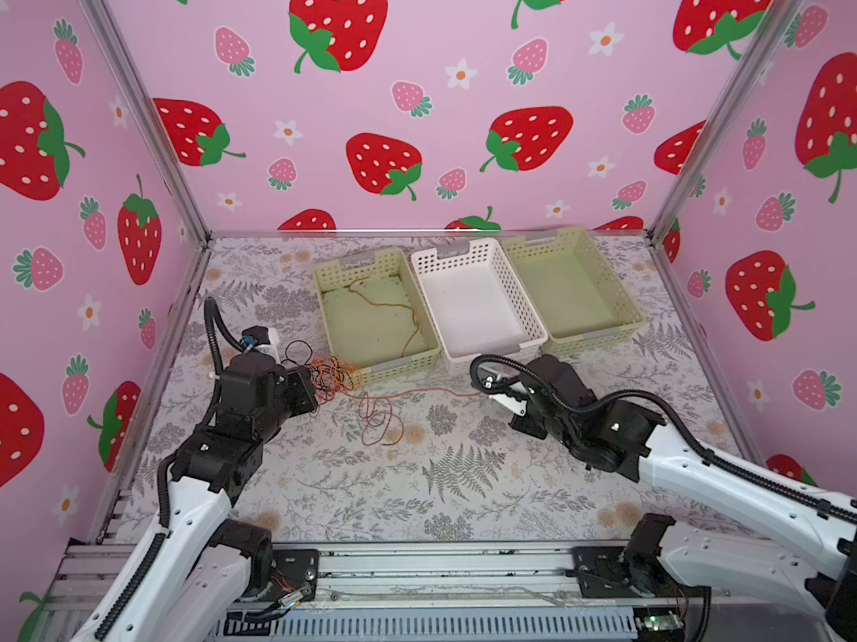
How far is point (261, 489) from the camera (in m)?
0.84
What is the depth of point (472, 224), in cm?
125.7
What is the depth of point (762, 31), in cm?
87.6
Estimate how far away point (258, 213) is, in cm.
122.5
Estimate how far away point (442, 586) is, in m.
0.74
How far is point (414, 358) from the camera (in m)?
0.93
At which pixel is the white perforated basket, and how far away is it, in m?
(476, 308), 1.081 m
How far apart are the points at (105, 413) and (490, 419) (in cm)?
71.6
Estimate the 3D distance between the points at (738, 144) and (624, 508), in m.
0.75
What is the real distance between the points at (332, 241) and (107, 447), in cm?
64.6
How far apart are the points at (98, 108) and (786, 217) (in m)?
1.27
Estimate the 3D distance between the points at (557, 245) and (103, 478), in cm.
106.4
